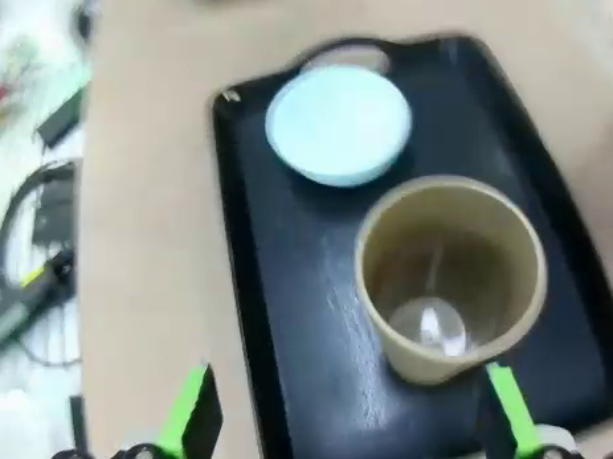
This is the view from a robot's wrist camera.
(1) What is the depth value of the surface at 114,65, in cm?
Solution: about 56.1 cm
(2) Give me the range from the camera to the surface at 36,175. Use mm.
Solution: about 683 mm
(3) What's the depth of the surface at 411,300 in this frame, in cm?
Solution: about 34.9 cm
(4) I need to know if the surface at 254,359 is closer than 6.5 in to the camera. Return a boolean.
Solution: false
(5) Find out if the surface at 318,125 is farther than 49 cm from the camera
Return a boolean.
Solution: false
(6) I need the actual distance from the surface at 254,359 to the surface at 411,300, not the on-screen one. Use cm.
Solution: about 12.4 cm
